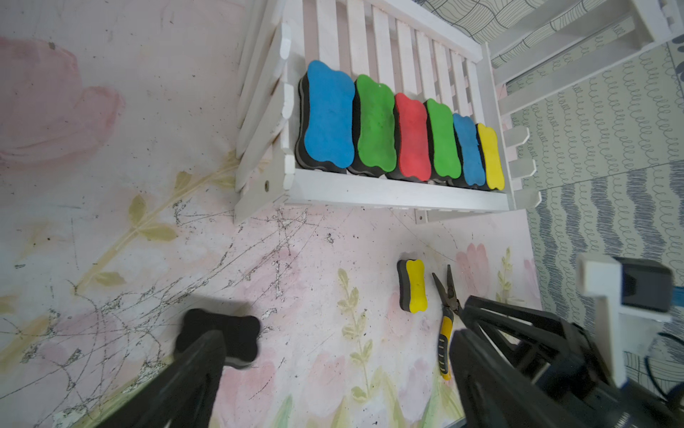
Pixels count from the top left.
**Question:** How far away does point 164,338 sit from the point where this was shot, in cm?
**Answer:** 21.9 centimetres

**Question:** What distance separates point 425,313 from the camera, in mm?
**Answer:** 385 millimetres

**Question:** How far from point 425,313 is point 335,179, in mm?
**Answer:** 314 millimetres

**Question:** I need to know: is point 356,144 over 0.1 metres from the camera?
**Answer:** Yep

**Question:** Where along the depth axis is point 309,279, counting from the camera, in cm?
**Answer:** 29.8 centimetres

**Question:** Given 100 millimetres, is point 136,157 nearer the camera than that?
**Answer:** Nope

